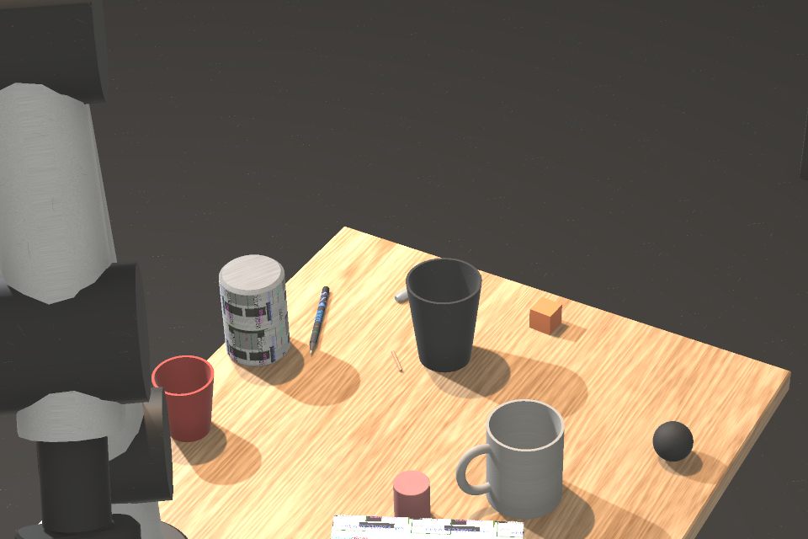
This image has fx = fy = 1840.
### Is the breadth of the cylinder near (411,495) smaller than 0.05 feet? Reply YES or NO.
NO

### Range to the ball in feet? Round it.
Seen from the camera, the ball lies at a depth of 6 feet.

### Please tell me the depth of the cup near (187,395) as seen from the camera. [feet] Round it.
The estimated depth of the cup near (187,395) from the camera is 6 feet.

